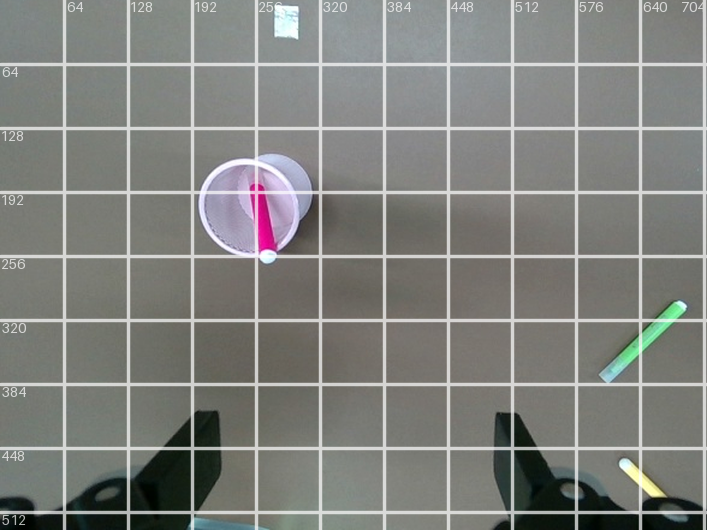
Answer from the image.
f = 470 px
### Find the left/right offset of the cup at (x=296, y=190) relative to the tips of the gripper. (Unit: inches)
About 3.1 inches to the left, I think.

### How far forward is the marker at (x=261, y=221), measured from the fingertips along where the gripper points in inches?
10.9 inches along the approach axis.

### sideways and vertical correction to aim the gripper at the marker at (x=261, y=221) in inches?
4.3 inches to the left and 2.4 inches up.

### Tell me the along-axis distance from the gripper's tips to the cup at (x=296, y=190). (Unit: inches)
11.4 inches more.

